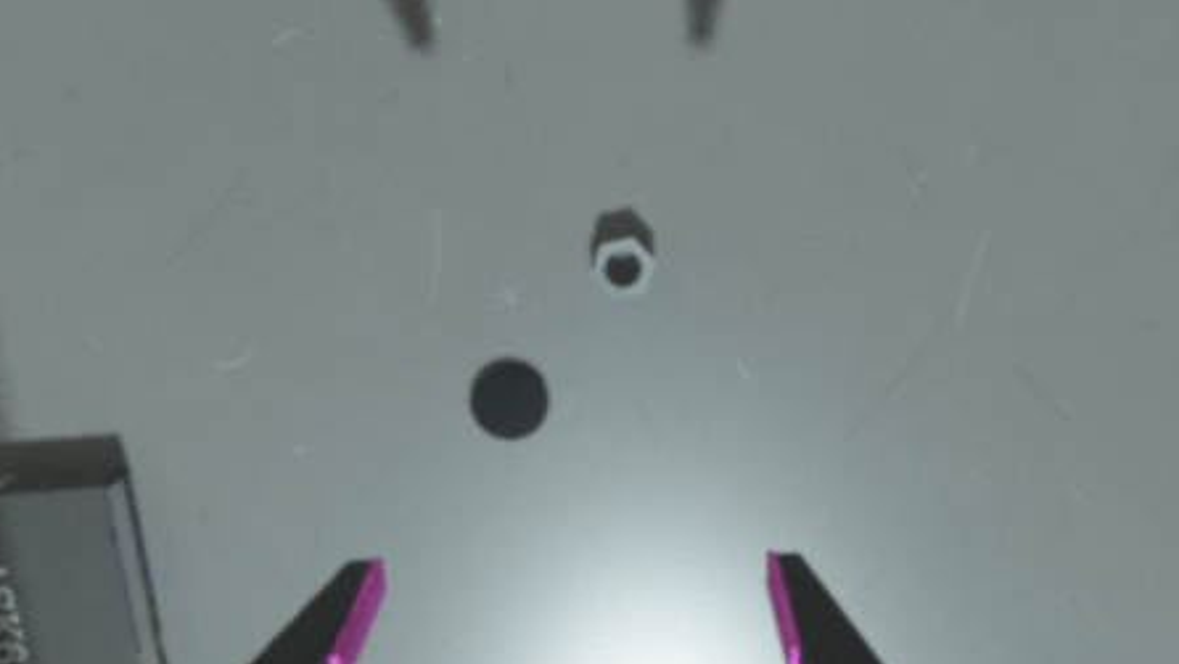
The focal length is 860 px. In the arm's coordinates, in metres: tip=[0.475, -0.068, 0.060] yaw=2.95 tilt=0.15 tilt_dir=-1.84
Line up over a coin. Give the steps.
Coin: at (508, 400)
Spot straight below the gripper: (594, 395)
Offset right in the picture ≈ -0.025 m
Offset up in the picture ≈ -0.001 m
Picture right, in the arm's axes = (cos(yaw), sin(yaw)) = (cos(2.95), sin(2.95)) = (-0.982, 0.190)
Picture up, in the arm's axes = (-sin(yaw), cos(yaw)) = (-0.190, -0.982)
Move = offset right × picture right + offset up × picture up = -0.025 × (-0.982, 0.190) + (-0.001) × (-0.190, -0.982) = (0.025, -0.004) m
Target = tip + move = (0.475, -0.068) + (0.025, -0.004) = (0.500, -0.072) m
Length of the move = √(0.025² + (-0.004)²) = 0.025 m
Lined up already (within 0.02 m)? 0.025 ≥ 0.02, so no
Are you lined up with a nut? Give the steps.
Nut: at (630, 287)
Spot straight below the gripper: (594, 395)
Offset right in the picture ≈ 0.011 m
Offset up in the picture ≈ 0.034 m
Picture right, in the arm's axes = (cos(yaw), sin(yaw)) = (cos(2.95), sin(2.95)) = (-0.982, 0.190)
Picture up, in the arm's axes = (-sin(yaw), cos(yaw)) = (-0.190, -0.982)
Move = offset right × picture right + offset up × picture up = 0.011 × (-0.982, 0.190) + 0.034 × (-0.190, -0.982) = (-0.017, -0.031) m
Target = tip + move = (0.475, -0.068) + (-0.017, -0.031) = (0.458, -0.099) m
Length of the move = √((-0.017)² + (-0.031)²) = 0.035 m
Lined up (within 0.02 m)? 0.035 ≥ 0.02, so no
